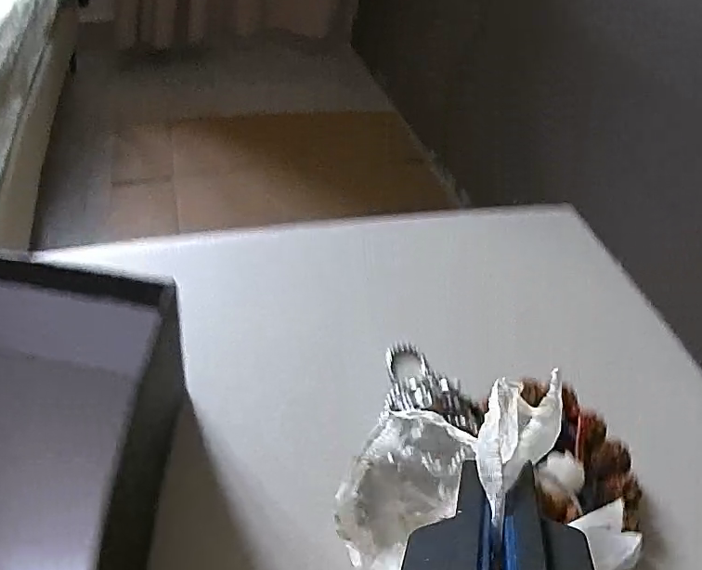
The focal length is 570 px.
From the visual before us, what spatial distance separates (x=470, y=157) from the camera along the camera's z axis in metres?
1.11

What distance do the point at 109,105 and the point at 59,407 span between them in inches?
48.64

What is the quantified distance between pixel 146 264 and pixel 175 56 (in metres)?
1.40

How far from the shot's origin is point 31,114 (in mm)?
753

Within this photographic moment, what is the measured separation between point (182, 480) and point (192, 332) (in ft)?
0.24

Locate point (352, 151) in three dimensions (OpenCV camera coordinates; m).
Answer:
(-0.004, -0.290, 1.234)

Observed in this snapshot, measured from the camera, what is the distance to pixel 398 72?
1376 millimetres

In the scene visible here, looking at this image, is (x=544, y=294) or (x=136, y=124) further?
(x=136, y=124)

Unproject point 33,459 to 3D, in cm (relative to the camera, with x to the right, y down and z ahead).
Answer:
(-12.8, 6.2, 19.1)

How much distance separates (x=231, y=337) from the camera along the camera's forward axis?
0.834 ft

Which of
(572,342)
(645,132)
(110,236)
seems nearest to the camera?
(572,342)

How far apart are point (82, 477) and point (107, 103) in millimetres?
1279

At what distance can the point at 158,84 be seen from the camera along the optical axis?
133.9cm

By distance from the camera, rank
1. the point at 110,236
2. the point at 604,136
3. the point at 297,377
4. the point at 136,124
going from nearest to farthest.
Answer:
the point at 297,377, the point at 604,136, the point at 110,236, the point at 136,124

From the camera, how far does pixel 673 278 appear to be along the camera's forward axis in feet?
2.17

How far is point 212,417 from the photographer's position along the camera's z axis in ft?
0.73

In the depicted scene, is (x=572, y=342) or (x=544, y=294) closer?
(x=572, y=342)

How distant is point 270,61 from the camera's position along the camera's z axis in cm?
150.9

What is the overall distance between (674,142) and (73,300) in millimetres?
707

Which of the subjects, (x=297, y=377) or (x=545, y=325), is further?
(x=545, y=325)

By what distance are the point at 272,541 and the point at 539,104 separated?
0.88 meters

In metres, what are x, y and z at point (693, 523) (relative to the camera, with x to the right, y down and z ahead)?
(0.148, 0.107, 0.204)

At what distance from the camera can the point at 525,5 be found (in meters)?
0.90
